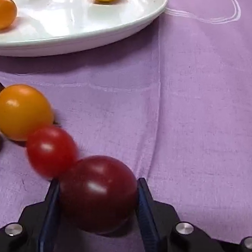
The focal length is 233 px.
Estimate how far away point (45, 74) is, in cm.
18.5
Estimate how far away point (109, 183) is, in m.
0.10
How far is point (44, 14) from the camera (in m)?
0.24
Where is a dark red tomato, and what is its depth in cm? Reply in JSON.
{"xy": [98, 193], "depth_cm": 9.7}
